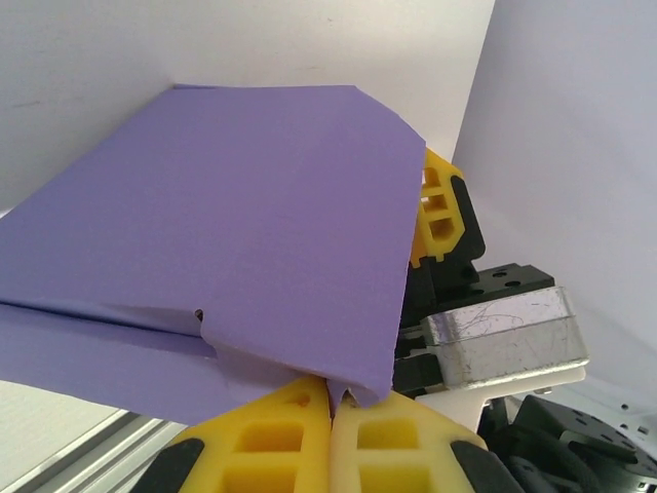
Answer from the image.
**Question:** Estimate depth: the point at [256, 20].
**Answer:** 24.1 cm

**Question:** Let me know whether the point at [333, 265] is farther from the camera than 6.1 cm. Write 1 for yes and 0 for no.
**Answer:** 1

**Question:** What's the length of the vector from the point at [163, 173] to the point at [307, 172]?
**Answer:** 5.3 cm

